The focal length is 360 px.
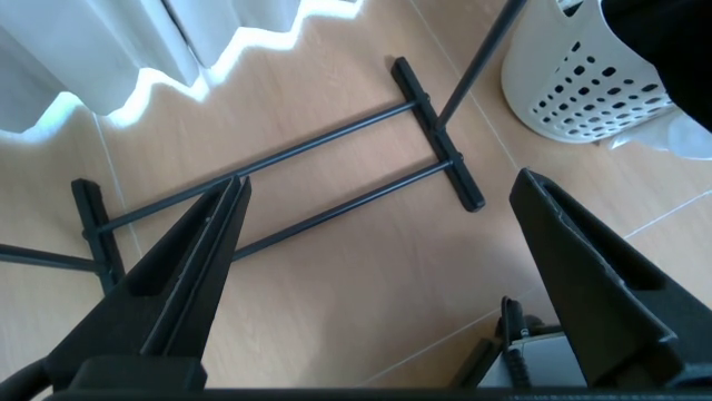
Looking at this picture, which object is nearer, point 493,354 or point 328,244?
point 493,354

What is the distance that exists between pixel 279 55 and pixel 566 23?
60.7cm

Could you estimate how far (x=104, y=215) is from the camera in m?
0.75

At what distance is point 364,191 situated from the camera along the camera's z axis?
0.80 meters

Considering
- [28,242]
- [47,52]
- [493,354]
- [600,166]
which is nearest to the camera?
[493,354]

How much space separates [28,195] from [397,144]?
797 mm

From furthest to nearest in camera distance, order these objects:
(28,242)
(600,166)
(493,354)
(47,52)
1. (600,166)
2. (28,242)
3. (47,52)
4. (493,354)

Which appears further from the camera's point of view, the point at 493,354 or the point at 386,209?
the point at 386,209

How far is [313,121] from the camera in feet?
2.76

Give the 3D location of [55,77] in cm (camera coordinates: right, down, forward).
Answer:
(-55.3, -22.6, 67.0)

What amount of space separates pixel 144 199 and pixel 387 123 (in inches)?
21.99

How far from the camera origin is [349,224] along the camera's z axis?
0.78 metres

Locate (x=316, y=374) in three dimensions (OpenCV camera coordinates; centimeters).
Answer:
(-7.2, 33.4, 69.5)

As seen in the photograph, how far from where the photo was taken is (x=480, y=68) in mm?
588

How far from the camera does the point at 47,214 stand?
2.466 feet

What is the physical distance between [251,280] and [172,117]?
0.41 meters

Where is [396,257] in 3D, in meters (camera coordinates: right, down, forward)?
(0.089, 0.121, 0.767)

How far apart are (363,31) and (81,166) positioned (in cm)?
71.8

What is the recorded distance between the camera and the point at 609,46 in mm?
560

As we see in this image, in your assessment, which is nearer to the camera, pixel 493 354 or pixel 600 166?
pixel 493 354

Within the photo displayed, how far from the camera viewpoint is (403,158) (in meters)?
0.83

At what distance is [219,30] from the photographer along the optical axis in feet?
2.62

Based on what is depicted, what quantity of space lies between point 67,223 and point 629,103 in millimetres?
1108
